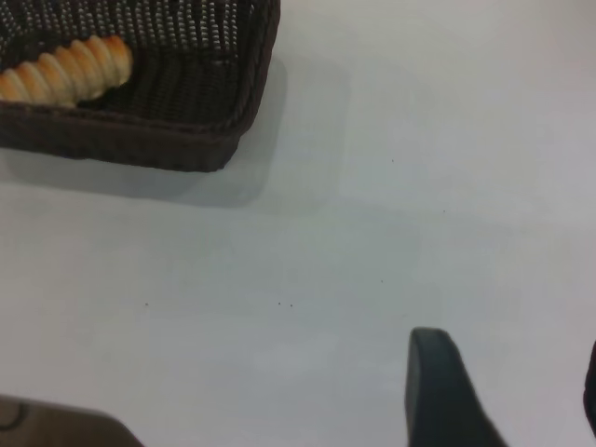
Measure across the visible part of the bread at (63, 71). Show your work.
Real size ≈ 4.7 cm
Opposite edges: (55, 50), (76, 102)
Size in pixels = sqrt((76 - 55)^2 + (102 - 50)^2) = 56 px
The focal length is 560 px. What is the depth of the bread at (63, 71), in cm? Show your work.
Depth = focal length * real size / size in pixels = 560 * 4.7 / 56 = 47.0 cm
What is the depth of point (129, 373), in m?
0.428
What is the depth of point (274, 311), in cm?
45.4
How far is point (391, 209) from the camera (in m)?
0.506
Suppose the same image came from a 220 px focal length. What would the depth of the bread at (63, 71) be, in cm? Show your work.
Depth = focal length * real size / size in pixels = 220 * 4.7 / 56 = 18.5 cm
